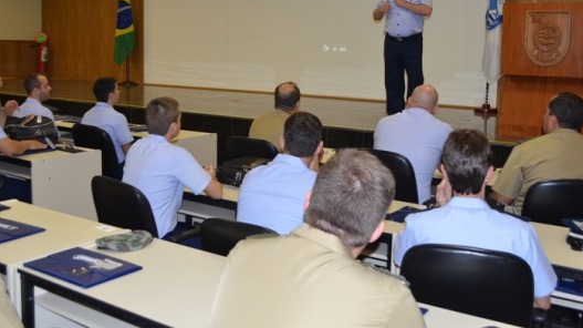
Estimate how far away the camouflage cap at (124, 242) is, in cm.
233.6
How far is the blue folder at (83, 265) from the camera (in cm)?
211.9
